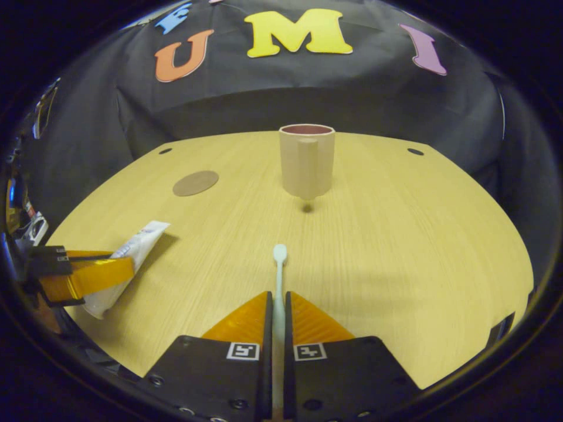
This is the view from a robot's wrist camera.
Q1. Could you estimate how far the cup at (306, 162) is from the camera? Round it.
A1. 8 inches

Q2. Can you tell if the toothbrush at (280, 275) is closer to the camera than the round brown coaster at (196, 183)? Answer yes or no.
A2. yes

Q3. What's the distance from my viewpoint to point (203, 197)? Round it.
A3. 11 inches

